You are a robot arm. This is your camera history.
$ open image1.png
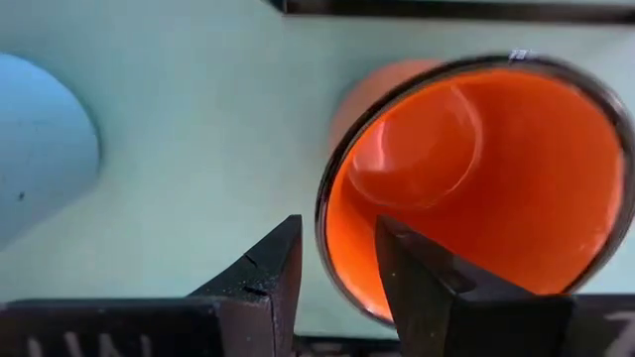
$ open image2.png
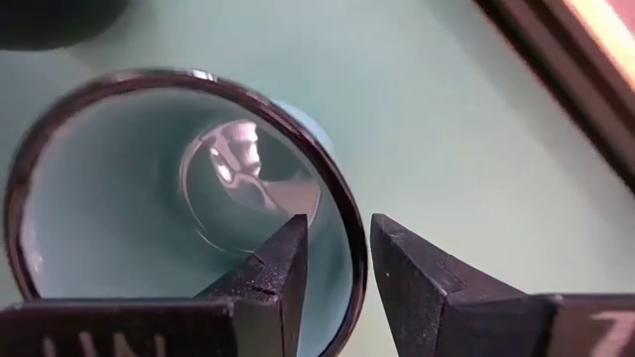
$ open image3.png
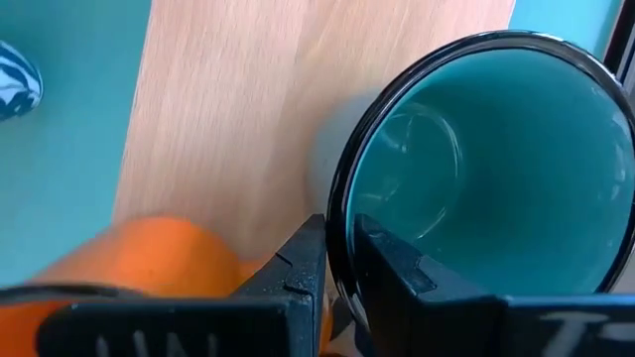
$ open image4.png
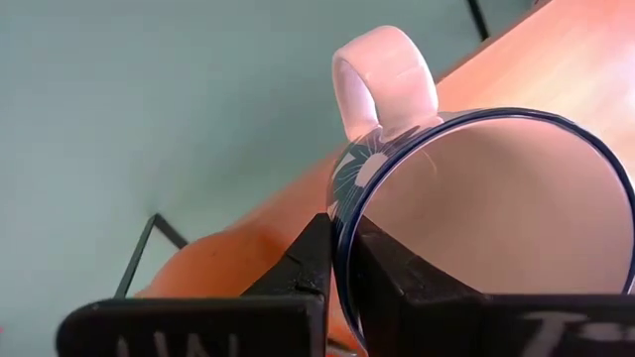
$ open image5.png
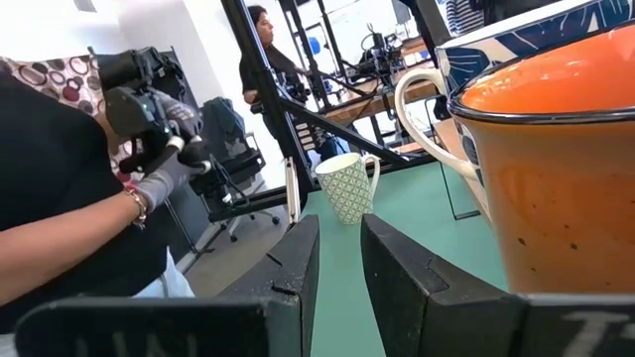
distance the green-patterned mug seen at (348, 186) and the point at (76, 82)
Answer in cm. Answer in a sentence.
I'd say 197 centimetres.
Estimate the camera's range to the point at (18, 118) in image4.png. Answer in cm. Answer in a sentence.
It's roughly 27 centimetres from the lens.
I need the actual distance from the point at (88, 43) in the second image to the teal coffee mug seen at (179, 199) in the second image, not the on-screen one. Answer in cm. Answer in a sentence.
It comes to 10 centimetres.
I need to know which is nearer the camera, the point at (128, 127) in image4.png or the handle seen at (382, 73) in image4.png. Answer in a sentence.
The nearer one is the handle seen at (382, 73) in image4.png.
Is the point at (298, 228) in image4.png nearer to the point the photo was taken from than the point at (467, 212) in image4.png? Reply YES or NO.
NO
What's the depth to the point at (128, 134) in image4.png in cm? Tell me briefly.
About 29 centimetres from the camera.
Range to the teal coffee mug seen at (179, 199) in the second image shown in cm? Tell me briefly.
17 centimetres, roughly.
